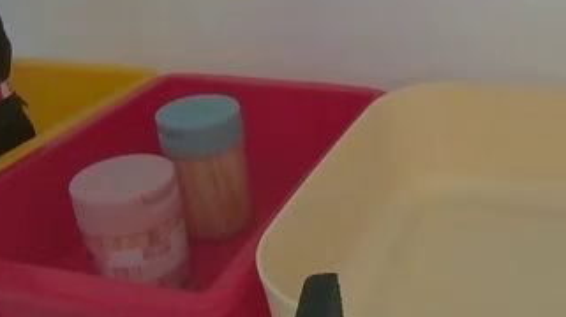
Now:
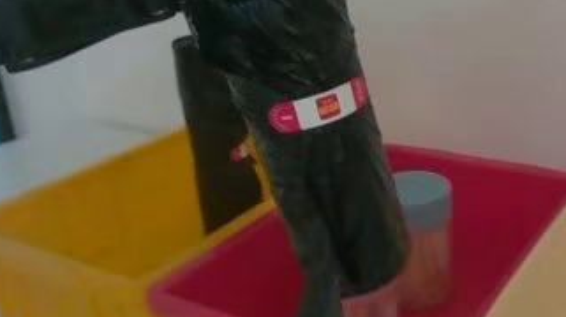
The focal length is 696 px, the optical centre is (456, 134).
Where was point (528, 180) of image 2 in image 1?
[322, 94]
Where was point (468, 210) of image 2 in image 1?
[265, 132]
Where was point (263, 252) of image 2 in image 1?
[31, 195]
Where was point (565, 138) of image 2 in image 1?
[361, 51]
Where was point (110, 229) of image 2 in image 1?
out of view
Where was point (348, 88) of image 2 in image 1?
moved
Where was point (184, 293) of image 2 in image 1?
out of view
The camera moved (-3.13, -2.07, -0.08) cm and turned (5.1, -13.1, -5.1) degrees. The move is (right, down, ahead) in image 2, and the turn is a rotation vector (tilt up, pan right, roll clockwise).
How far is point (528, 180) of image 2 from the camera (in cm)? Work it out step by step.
Same point in image 1: (322, 94)
Lens distortion: small
Without the rotation = (322, 94) rotated by (-5.1, 13.1, 5.1) degrees = (484, 152)
Parallax in x = 484 - 528 = -44 px
Pixels from centre = 484 - 456 = 28 px
Depth = (focal length × move right - pixels from centre × move ahead) / parallax = (696 × (-3.13) - 28 × (-0.08)) / (-44) = (-2178.48 - (-2.24)) / (-44) = -2176.24 / (-44) = 49.5 cm
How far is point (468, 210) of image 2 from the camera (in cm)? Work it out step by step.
Same point in image 1: (265, 132)
Lens distortion: small
Without the rotation = (265, 132) rotated by (-5.1, 13.1, 5.1) degrees = (426, 184)
Parallax in x = 426 - 468 = -42 px
Pixels from centre = 426 - 456 = -30 px
Depth = (focal length × move right - pixels from centre × move ahead) / parallax = (696 × (-3.13) - (-30) × (-0.08)) / (-42) = (-2178.48 - 2.4) / (-42) = -2180.88 / (-42) = 51.9 cm
